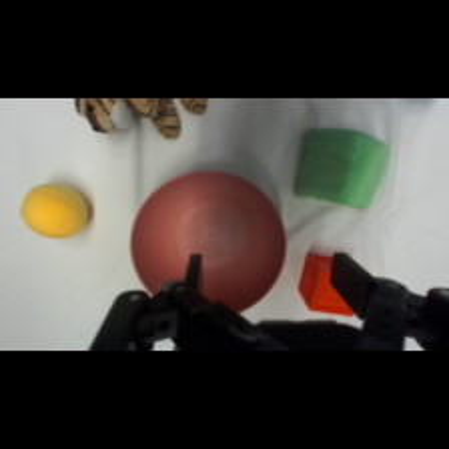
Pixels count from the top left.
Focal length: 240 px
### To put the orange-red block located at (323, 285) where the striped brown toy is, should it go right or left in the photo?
Left

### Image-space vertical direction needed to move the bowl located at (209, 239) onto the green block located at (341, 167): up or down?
Up

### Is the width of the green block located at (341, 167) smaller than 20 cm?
Yes

